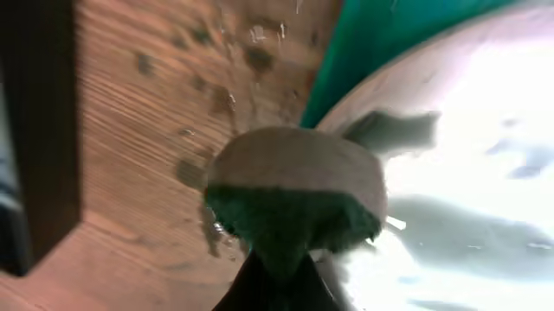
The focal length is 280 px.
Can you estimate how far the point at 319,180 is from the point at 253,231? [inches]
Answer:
0.8
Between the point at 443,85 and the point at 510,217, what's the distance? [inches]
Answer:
2.4
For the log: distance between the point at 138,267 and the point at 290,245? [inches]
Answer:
7.6
